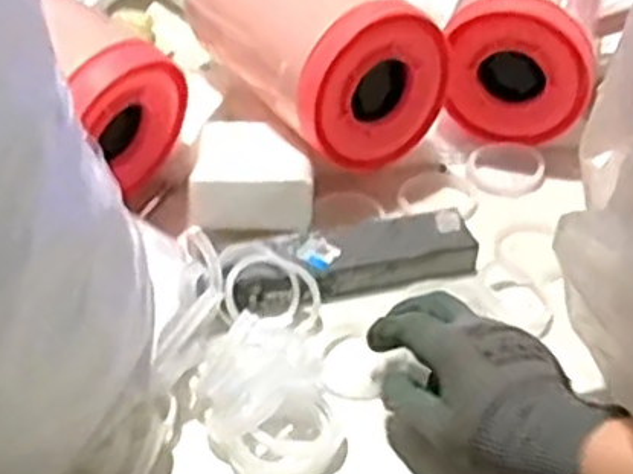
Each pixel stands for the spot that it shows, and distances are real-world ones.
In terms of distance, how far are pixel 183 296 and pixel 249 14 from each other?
0.290m

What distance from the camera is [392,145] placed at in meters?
0.774

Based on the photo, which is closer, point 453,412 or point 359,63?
point 453,412

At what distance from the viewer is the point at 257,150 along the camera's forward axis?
0.756m

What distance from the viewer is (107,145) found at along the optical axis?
74.2cm

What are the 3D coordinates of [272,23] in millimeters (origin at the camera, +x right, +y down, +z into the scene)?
(-33, -172, 790)

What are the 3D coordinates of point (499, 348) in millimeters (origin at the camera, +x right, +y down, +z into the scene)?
(108, 65, 540)

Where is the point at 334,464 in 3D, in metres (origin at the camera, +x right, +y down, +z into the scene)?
(0.012, 0.144, 0.589)

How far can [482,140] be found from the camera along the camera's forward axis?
84.5cm

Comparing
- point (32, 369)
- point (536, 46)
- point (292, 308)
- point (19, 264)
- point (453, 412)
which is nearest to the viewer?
point (19, 264)

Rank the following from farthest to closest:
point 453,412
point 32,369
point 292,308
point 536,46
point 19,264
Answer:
point 536,46, point 292,308, point 453,412, point 32,369, point 19,264

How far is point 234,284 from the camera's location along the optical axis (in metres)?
0.665

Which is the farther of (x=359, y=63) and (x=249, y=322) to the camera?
(x=359, y=63)

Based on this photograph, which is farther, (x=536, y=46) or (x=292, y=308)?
(x=536, y=46)

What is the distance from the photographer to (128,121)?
74.3cm

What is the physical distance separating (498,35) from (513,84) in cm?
5.6

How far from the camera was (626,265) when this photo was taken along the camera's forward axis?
45.5 cm

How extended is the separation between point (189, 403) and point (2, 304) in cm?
21.4

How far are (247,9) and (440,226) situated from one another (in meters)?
0.247

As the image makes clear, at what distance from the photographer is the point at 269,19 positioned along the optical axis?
0.794 m

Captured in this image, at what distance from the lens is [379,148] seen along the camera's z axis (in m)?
0.771

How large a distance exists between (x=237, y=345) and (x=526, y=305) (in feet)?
0.745

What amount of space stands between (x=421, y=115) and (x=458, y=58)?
0.080m
